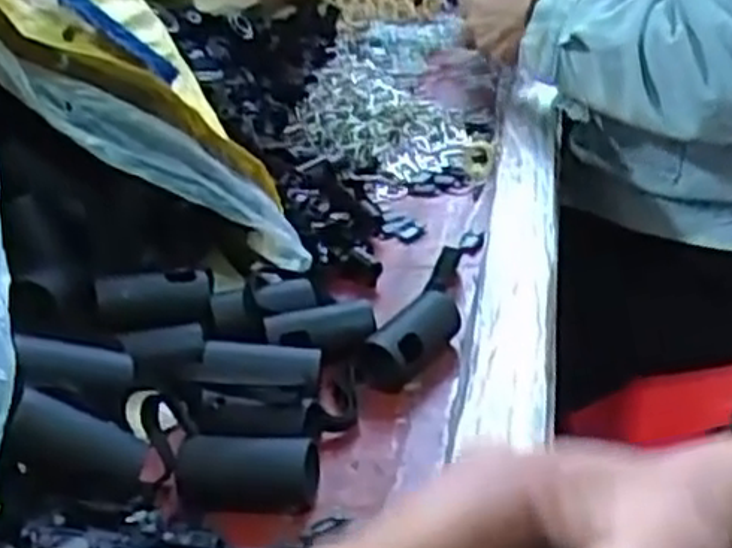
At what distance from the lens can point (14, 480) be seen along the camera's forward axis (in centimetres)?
43.3

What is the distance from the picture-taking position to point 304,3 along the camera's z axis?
3.285 ft

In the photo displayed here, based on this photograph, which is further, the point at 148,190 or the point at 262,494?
the point at 148,190

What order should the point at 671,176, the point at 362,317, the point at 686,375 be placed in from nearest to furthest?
the point at 362,317, the point at 671,176, the point at 686,375

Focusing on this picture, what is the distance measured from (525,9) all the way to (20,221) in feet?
1.598

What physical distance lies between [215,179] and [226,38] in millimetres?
334

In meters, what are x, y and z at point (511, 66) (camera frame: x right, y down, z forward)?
(0.129, -0.183, 0.878)

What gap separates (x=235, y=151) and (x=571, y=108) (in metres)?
0.324

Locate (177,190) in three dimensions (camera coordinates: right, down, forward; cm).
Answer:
(-10.6, -4.7, 56.4)

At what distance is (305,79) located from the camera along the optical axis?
2.889 ft

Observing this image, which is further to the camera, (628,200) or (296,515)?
(628,200)

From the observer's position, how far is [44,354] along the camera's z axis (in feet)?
1.541

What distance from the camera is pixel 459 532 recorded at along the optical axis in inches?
8.57

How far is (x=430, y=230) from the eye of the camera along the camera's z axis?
0.686m

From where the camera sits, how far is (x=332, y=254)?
63.2 cm

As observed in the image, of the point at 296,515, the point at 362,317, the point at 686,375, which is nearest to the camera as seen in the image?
the point at 296,515

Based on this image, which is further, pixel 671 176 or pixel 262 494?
pixel 671 176

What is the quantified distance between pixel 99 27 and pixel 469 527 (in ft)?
1.354

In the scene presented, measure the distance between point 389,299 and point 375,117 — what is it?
236 mm

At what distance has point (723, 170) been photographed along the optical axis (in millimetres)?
765

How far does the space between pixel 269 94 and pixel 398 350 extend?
41.4 cm

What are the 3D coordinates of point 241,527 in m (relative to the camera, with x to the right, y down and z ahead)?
(-0.057, 0.116, 0.447)

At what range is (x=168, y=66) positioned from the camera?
22.85 inches
